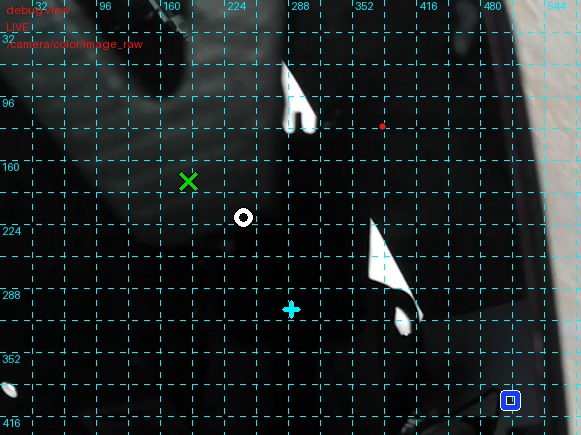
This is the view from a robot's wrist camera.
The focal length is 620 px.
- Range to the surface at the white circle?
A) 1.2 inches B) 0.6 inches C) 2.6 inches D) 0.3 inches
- C
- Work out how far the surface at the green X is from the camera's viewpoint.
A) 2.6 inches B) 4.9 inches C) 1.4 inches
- A
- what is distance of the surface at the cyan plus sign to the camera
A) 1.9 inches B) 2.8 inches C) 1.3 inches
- B
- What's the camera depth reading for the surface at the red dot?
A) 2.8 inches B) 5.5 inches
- A
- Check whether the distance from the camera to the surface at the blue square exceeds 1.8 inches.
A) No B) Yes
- B
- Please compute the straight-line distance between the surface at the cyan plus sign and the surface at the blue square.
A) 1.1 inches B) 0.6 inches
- A
